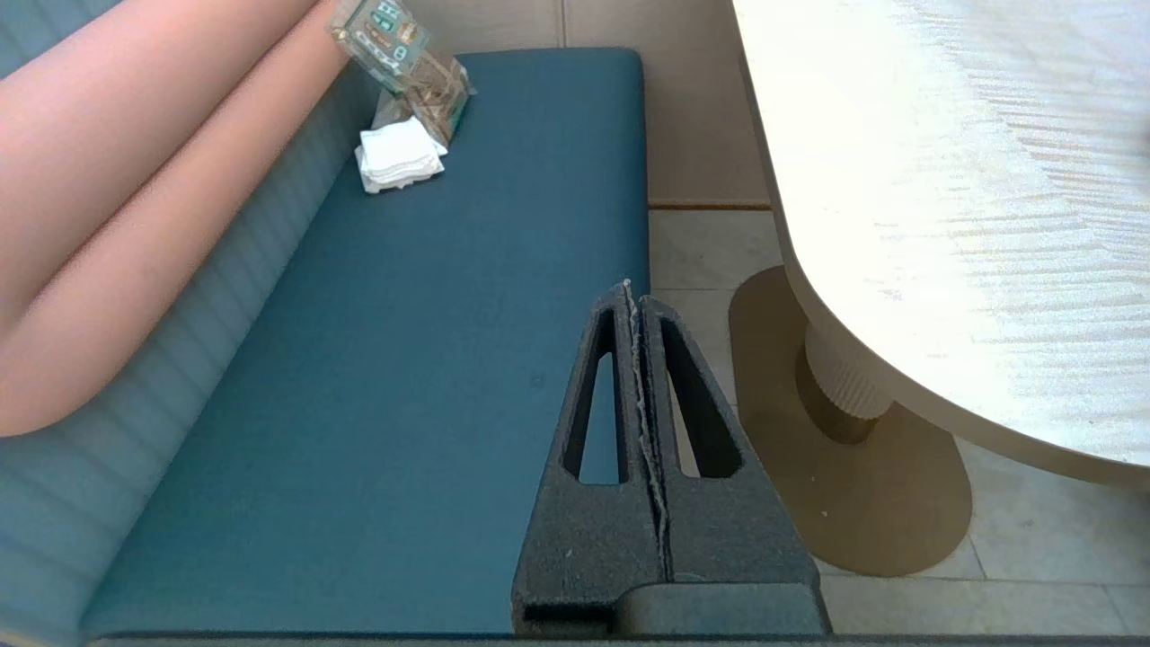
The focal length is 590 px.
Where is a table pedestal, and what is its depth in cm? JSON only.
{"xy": [860, 461], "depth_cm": 116.3}
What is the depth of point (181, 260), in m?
0.644
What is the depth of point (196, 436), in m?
0.726
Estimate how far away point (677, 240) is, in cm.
174.0
